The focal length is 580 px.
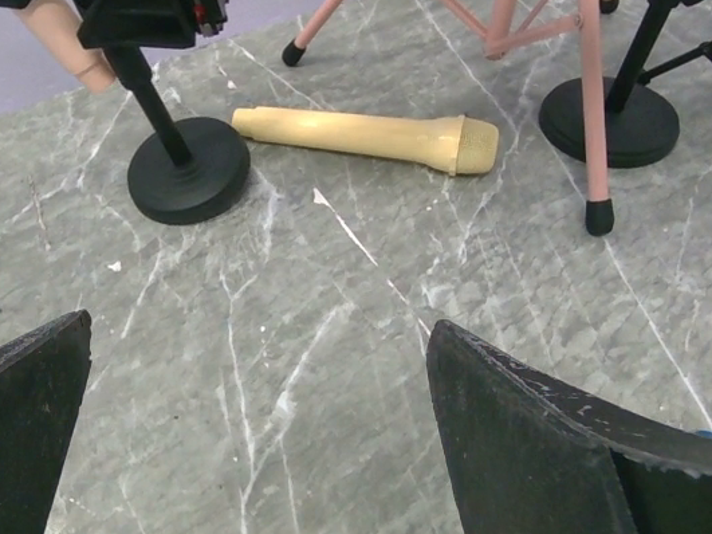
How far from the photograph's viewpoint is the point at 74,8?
1.210ft

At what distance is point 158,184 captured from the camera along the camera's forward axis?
1.553 ft

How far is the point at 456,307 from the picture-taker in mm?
428

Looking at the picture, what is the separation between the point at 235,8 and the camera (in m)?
0.643

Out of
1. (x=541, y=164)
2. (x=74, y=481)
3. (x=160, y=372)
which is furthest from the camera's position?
(x=541, y=164)

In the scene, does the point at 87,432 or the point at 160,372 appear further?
the point at 160,372

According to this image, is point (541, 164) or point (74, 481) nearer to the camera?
point (74, 481)

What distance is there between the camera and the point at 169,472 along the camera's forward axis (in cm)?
34.5

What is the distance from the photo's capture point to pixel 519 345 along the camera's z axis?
1.347 ft

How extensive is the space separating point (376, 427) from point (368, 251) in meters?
0.145

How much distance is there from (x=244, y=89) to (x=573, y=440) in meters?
0.571

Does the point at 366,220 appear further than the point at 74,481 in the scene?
Yes

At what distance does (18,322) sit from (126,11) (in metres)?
0.240

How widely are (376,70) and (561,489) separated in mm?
582

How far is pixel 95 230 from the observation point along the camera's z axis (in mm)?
468

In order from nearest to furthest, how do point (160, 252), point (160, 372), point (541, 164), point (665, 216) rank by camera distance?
point (160, 372)
point (160, 252)
point (665, 216)
point (541, 164)

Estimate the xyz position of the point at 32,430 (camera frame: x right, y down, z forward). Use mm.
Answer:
(-64, 33, 108)

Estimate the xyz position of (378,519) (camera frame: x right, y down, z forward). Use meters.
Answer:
(0.012, 0.144, 0.335)

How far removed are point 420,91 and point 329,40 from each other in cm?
13.7

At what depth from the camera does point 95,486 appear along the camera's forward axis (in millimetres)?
338

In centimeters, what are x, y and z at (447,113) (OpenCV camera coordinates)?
(8.5, -14.7, 56.9)

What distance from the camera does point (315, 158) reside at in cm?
52.5

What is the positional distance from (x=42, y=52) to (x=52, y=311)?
1.004 feet
